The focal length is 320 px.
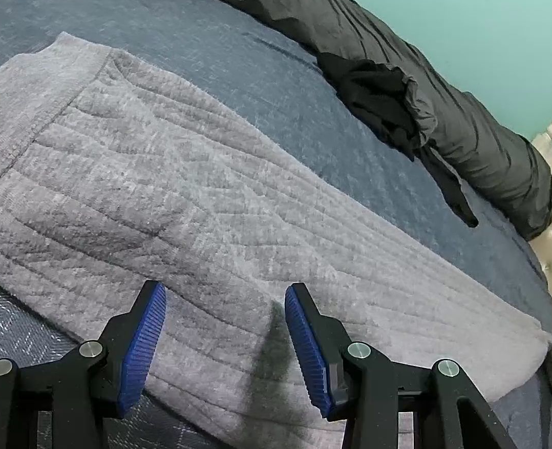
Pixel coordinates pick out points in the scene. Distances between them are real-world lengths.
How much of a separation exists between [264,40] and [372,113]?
25.1 centimetres

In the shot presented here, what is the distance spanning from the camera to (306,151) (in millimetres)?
351

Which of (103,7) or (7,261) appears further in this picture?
(103,7)

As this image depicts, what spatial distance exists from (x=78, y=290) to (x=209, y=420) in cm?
8.0

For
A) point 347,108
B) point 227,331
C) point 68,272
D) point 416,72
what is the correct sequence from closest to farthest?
point 68,272 → point 227,331 → point 347,108 → point 416,72

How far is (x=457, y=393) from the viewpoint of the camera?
0.196ft

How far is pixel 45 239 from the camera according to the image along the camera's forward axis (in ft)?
0.333

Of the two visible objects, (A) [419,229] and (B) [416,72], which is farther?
(B) [416,72]

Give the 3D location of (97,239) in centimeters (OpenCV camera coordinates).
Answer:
(-7.0, 0.7, 11.1)

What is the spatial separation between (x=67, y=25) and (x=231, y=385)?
1.243ft

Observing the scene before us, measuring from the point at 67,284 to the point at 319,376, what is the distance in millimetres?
103

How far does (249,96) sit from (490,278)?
58.5cm

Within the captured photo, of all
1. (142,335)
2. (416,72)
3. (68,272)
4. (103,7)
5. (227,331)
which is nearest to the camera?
(142,335)

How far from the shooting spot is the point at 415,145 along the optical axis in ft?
2.153

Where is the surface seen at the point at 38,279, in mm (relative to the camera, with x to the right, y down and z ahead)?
(-96, 25, 102)

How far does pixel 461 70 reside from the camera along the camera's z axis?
920mm

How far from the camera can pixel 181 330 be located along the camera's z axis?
0.127 metres

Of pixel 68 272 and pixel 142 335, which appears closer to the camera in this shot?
pixel 142 335

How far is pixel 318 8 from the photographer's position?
0.626 meters

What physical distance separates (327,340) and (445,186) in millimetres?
694

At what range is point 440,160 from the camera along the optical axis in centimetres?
80.9

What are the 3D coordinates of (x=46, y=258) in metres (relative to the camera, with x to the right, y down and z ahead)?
(-0.091, 0.015, 0.103)

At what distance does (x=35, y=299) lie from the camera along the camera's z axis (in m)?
0.101
